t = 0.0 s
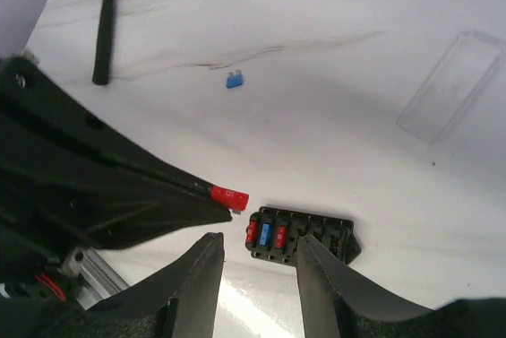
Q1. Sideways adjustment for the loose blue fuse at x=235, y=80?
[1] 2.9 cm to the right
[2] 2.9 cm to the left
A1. 2

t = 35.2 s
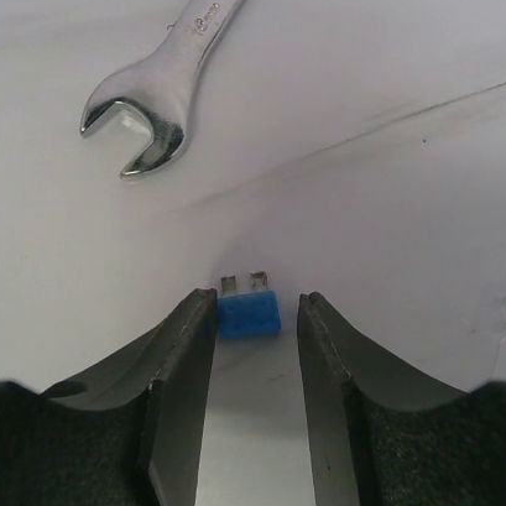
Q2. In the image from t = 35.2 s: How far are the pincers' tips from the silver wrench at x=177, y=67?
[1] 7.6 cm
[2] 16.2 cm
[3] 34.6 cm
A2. 1

